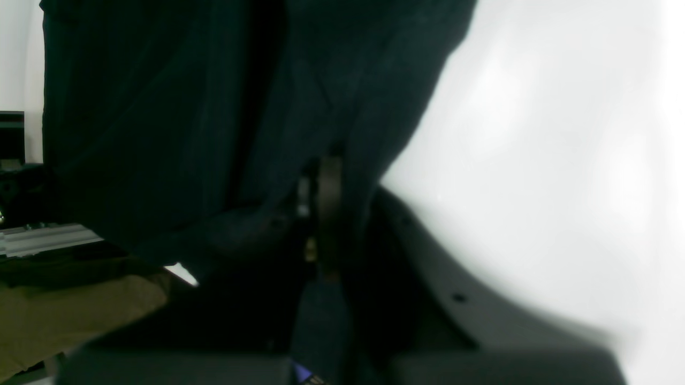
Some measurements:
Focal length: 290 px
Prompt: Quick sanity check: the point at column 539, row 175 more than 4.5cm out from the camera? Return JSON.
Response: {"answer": true}

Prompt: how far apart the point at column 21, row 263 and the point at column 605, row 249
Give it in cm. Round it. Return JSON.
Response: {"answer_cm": 110}

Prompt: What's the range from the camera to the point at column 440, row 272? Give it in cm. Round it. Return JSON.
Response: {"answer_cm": 6}

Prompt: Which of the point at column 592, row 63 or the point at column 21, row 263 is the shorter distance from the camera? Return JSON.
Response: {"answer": "point at column 592, row 63"}

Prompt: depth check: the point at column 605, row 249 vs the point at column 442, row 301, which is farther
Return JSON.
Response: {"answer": "point at column 605, row 249"}

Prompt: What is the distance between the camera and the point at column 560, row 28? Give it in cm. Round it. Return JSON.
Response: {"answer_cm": 9}

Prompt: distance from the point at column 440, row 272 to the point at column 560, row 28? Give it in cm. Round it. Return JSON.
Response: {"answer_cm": 9}

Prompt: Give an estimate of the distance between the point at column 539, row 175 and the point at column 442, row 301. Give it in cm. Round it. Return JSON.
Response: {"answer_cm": 6}

